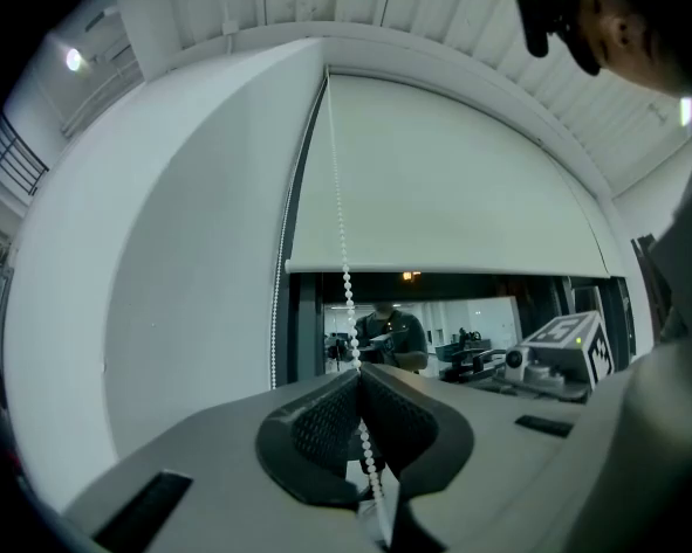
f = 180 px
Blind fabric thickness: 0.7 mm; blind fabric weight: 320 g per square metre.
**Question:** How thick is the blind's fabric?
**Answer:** The blind's fabric is 0.7 mm thick.

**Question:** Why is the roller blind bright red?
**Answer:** It isn't red; it's pale, off-white.

**Question:** Tell me how far it is between pixel (440,221) and the pale roller blind at (450,186). A rough figure will do. Say it as you would aloud.
**Answer:** One hundred thirty-one millimetres.

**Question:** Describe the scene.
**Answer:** A gripper with dark textured jaws holds a beaded chain in front of a partly lowered roller blind. Below the blind, dark glass reflects a person and the room. Part of a person's head in a dark cap shows at the upper right, under a white ceiling.

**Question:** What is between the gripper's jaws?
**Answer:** A white beaded chain is between the gripper's dark jaws.

